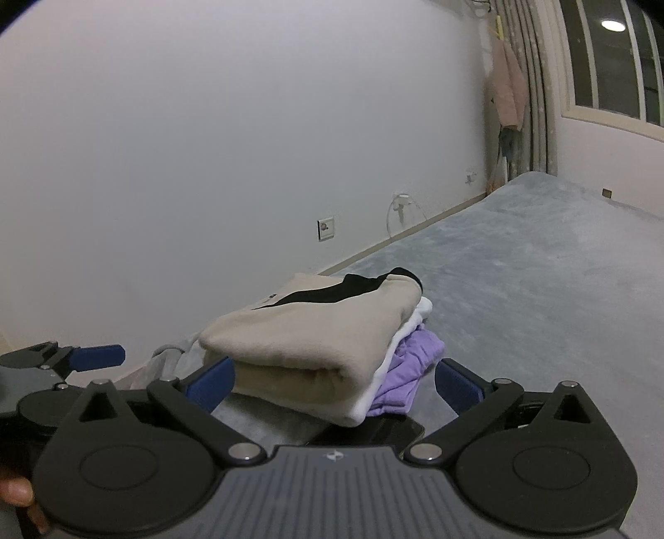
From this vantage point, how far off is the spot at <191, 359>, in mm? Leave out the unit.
344
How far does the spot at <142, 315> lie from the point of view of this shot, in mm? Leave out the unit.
929
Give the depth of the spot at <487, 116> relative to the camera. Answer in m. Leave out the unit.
1.996
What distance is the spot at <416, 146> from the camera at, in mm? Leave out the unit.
1553
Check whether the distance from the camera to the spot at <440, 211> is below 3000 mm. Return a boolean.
True
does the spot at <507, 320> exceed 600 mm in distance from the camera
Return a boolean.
False
